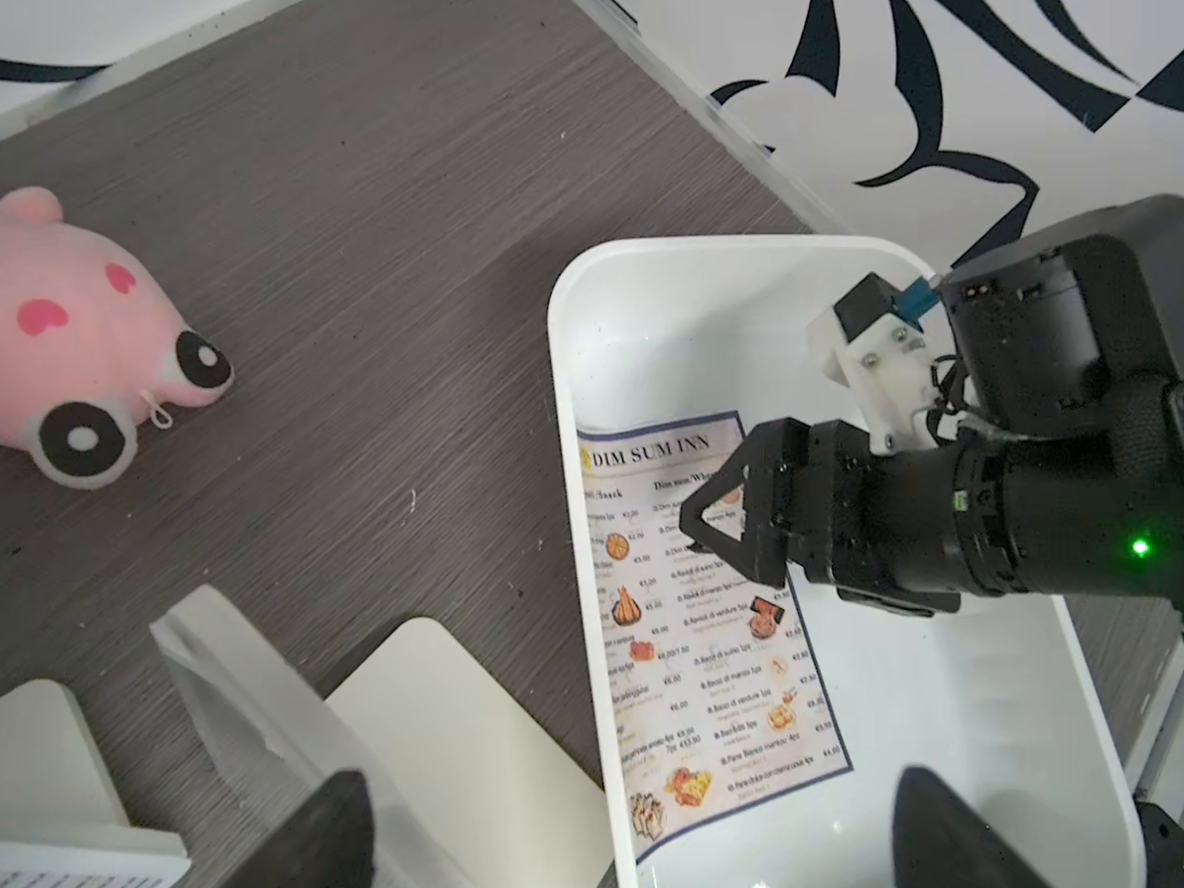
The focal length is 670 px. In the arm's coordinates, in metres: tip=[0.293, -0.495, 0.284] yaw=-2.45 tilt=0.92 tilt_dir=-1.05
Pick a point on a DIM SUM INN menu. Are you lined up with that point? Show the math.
DIM SUM INN menu: pixel (723, 717)
Where the gripper would land, going straight down: (506, 773)
Gap right in the picture ≈ 0.113 m
Gap up in the picture ≈ 0.025 m
Picture right, in the arm's axes = (cos(yaw), sin(yaw)) = (cos(-2.45), sin(-2.45)) = (-0.770, -0.638)
Picture up, in the arm's axes = (-sin(yaw), cos(yaw)) = (0.638, -0.770)
Move = gap right · picture right + gap up · picture up = 0.113 · (-0.770, -0.638) + 0.025 · (0.638, -0.770) = (-0.071, -0.091) m
Target = tip + move = (0.293, -0.495) + (-0.071, -0.091) = (0.222, -0.586) m
Distance to move = √((-0.071)² + (-0.091)²) = 0.115 m
Lined up (within 0.02 m)? 0.115 ≥ 0.02, so no
